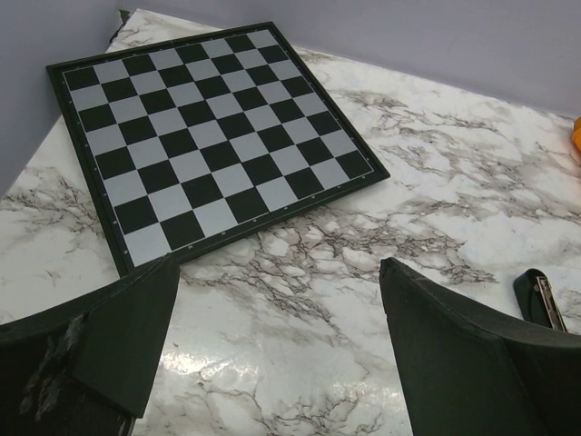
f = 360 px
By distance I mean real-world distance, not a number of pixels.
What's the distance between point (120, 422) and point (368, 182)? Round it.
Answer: 0.37 meters.
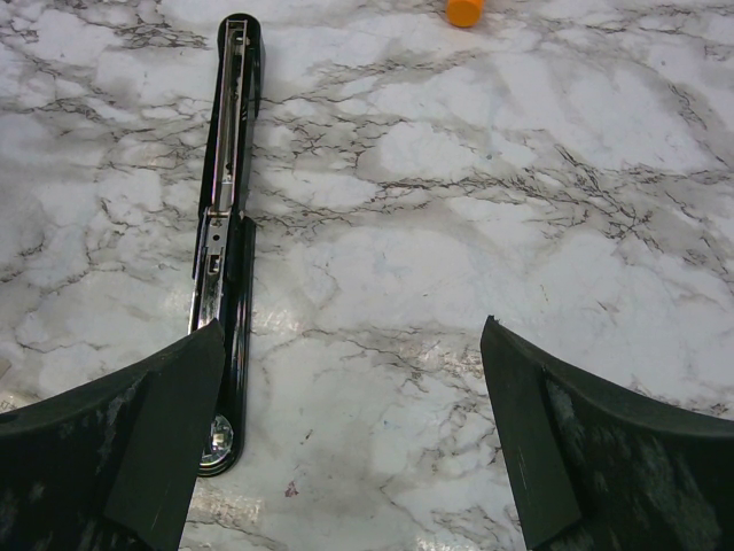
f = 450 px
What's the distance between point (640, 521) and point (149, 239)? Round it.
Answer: 0.29 meters.
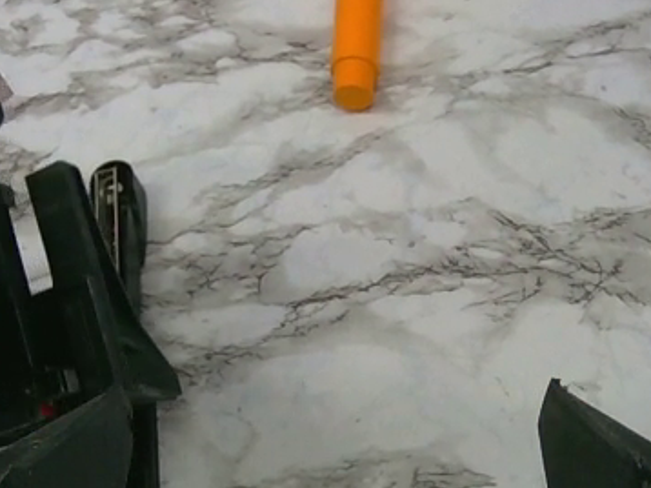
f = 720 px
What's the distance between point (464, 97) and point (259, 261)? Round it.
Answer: 0.17 meters.
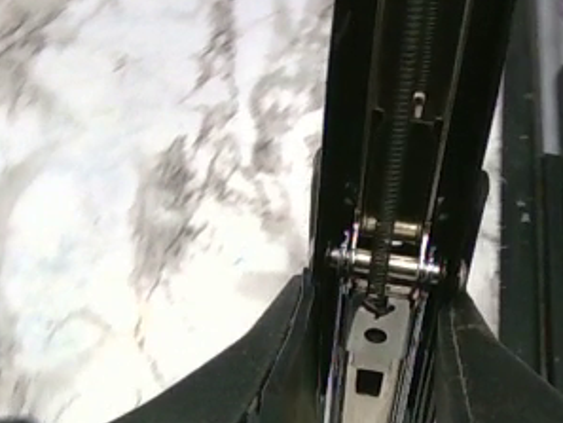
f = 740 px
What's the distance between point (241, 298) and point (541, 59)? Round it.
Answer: 0.31 meters.
